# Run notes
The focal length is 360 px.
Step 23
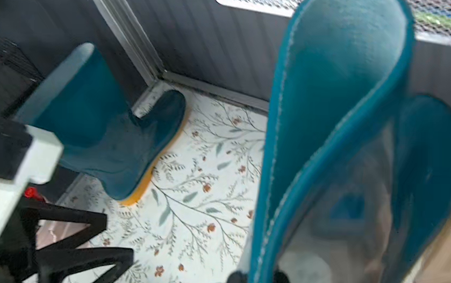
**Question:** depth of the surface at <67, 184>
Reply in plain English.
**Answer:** Its depth is about 84.2 cm.

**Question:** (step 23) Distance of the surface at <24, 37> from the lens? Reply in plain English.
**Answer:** 70.0 cm, roughly.

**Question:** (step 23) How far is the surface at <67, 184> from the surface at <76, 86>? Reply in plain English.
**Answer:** ~34.3 cm

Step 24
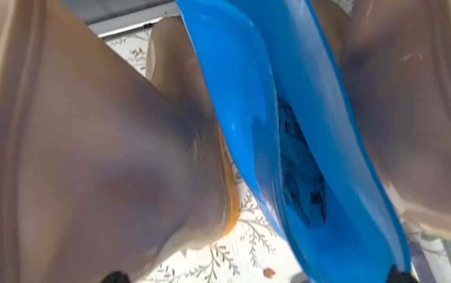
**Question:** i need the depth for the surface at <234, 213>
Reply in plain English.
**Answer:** About 39.2 cm.

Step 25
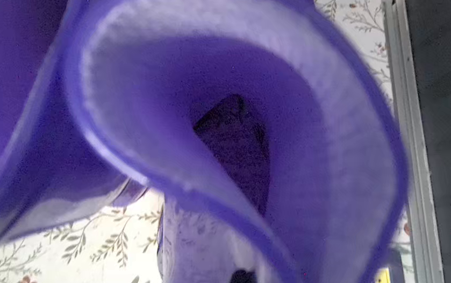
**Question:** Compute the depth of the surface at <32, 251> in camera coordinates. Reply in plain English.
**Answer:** 31.3 cm.

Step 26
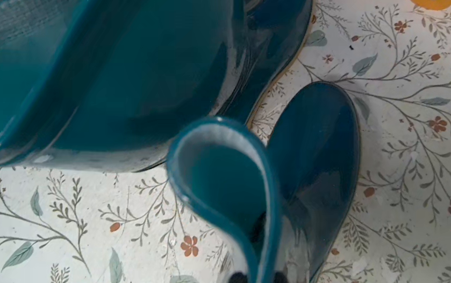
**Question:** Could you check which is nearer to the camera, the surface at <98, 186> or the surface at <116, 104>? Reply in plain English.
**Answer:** Should be the surface at <116, 104>.

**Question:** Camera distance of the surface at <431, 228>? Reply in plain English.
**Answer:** It's about 32.3 cm away.

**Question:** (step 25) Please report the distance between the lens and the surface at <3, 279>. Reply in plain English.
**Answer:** It's 30.8 cm away.

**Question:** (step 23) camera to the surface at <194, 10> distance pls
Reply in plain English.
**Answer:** It's roughly 68.6 cm from the lens.

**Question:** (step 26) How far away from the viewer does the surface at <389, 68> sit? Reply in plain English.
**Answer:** Close to 36.1 cm.

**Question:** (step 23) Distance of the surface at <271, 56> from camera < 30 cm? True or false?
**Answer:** False.

